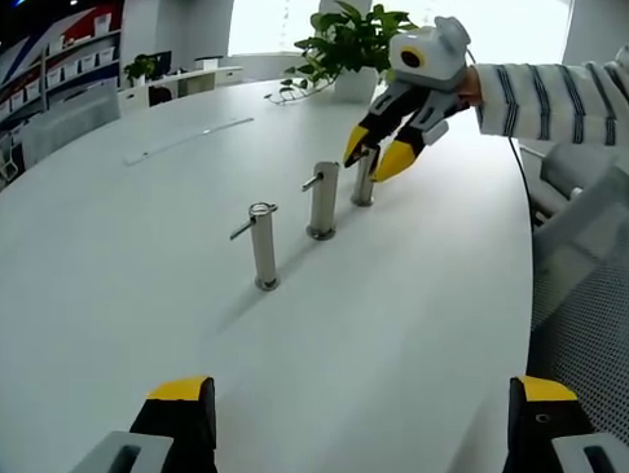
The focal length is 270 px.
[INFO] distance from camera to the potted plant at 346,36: 26 inches
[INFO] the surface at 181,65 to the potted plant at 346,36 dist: 199 inches
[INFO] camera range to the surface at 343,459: 4 inches
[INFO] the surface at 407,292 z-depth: 8 inches
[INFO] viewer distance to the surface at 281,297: 7 inches
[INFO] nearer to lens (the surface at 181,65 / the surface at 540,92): the surface at 540,92
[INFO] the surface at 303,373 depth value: 6 inches
